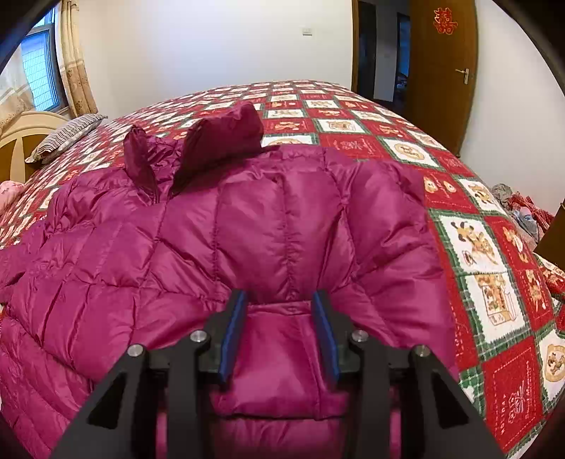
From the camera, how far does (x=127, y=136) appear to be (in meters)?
0.19

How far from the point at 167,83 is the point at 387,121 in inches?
78.52

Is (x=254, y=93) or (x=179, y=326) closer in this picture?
(x=179, y=326)

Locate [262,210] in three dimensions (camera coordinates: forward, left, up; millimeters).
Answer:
(134, 8, 19)

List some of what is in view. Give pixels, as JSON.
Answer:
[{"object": "red-and-white patchwork quilt", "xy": [487, 247]}, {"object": "pale wooden headboard", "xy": [21, 138]}]

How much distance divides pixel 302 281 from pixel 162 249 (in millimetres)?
92

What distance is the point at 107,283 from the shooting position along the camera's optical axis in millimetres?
116

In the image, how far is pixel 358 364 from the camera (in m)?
0.06

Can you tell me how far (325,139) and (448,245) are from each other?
0.736ft

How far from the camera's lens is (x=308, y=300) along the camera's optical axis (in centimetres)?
11.3

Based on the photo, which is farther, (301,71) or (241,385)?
(301,71)

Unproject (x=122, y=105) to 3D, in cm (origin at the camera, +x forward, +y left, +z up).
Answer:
(142.1, 154.0, 134.5)

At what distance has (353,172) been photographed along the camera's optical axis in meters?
0.15

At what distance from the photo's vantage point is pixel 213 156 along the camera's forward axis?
165 mm

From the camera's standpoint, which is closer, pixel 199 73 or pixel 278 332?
pixel 278 332

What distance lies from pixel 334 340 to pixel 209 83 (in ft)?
6.97

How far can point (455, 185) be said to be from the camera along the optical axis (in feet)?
0.68

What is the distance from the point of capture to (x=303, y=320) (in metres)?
0.10
